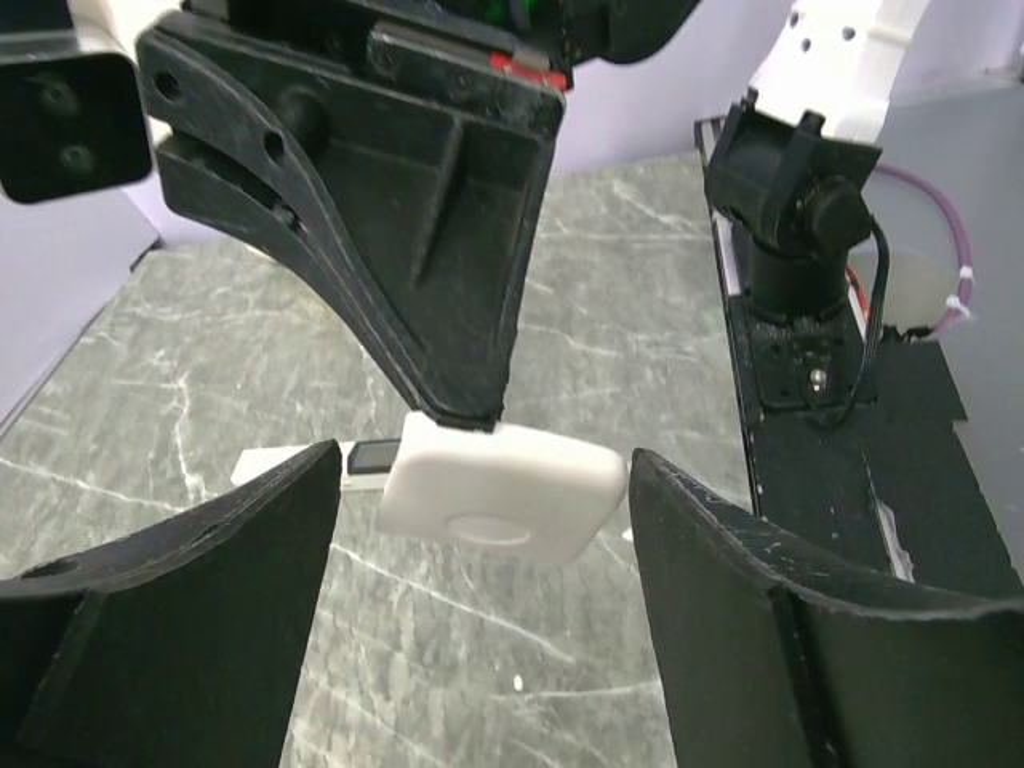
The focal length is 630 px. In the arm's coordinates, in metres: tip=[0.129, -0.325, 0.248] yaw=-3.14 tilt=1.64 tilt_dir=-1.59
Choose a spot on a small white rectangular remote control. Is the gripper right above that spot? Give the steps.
Small white rectangular remote control: at (501, 488)
Where the gripper would land: (485, 462)
Gap right in the image: about 0.008 m
Gap up in the image: about -0.017 m
Image right, in the arm's axes = (cos(yaw), sin(yaw)) = (cos(-3.14), sin(-3.14)) = (-1.000, -0.002)
Image up, in the arm's axes = (-sin(yaw), cos(yaw)) = (0.002, -1.000)
Move = gap right * image right + gap up * image up = 0.008 * (-1.000, -0.002) + (-0.017) * (0.002, -1.000) = (-0.008, 0.017) m
Target = tip + move = (0.129, -0.325) + (-0.008, 0.017) = (0.121, -0.308) m
Length of the move = sqrt((-0.008)^2 + 0.017^2) = 0.019 m
Lined up (within 0.02 m)? 0.019 < 0.02, so yes
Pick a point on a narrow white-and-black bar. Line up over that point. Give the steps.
Narrow white-and-black bar: at (373, 458)
Where the gripper would land: (485, 462)
Gap right in the image: about -0.155 m
Gap up in the image: about 0.178 m
Image right, in the arm's axes = (cos(yaw), sin(yaw)) = (cos(-3.14), sin(-3.14)) = (-1.000, -0.002)
Image up, in the arm's axes = (-sin(yaw), cos(yaw)) = (0.002, -1.000)
Move = gap right * image right + gap up * image up = -0.155 * (-1.000, -0.002) + 0.178 * (0.002, -1.000) = (0.155, -0.178) m
Target = tip + move = (0.129, -0.325) + (0.155, -0.178) = (0.284, -0.503) m
Length of the move = sqrt(0.155^2 + (-0.178)^2) = 0.236 m
Lined up to begin with (within 0.02 m)? 0.236 >= 0.02, so no
